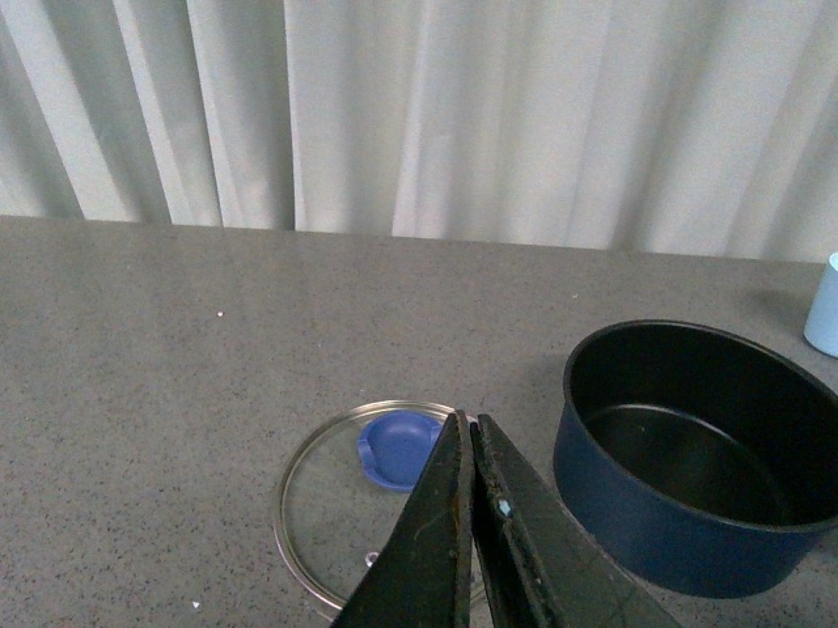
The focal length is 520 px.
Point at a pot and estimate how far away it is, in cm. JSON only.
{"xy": [697, 452], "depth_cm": 38.7}
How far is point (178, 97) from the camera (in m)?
0.602
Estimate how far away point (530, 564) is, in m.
0.063
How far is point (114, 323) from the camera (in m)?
0.522
